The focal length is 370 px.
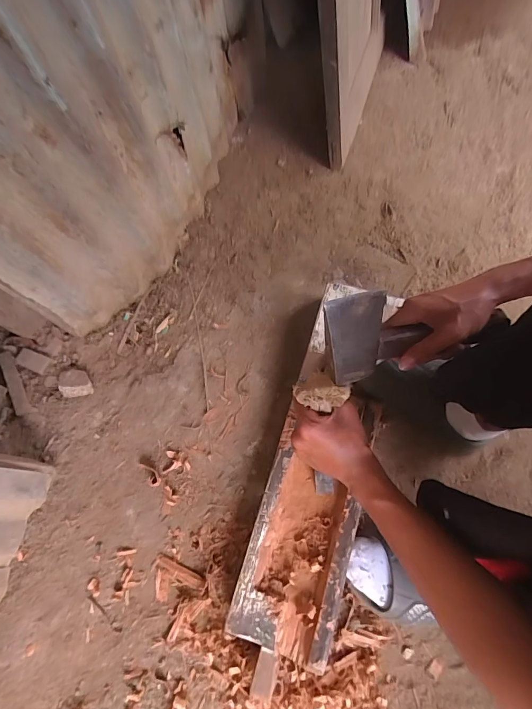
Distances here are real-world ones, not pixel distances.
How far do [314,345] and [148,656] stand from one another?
1.665 feet

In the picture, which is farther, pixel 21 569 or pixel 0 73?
pixel 21 569

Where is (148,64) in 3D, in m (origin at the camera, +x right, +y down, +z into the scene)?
(-0.155, -0.384, 0.504)

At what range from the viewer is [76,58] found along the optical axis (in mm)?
408

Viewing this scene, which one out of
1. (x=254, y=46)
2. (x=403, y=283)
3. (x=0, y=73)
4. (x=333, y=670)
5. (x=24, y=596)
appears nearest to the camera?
(x=0, y=73)

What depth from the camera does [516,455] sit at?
573mm

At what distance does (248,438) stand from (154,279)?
1.222ft

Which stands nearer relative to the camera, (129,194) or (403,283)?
(129,194)

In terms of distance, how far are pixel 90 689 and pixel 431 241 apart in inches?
35.84

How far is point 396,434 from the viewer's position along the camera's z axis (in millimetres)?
619

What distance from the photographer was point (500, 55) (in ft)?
2.745

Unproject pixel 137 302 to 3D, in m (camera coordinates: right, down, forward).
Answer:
(-0.246, -0.099, 0.712)

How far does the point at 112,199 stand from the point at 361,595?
67.0 centimetres

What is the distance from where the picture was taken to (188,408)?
619 mm

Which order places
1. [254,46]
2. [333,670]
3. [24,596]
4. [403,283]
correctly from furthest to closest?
[254,46]
[403,283]
[24,596]
[333,670]

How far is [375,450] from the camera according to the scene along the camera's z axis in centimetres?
60.9

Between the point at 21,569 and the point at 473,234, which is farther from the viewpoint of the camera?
the point at 473,234

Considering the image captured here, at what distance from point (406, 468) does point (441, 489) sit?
18.2 centimetres

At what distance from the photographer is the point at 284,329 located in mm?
679

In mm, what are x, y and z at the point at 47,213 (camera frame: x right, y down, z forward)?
(-274, -177, 474)

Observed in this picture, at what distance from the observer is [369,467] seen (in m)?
0.426

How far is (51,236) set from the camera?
50.7cm

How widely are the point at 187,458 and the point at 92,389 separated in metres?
0.212
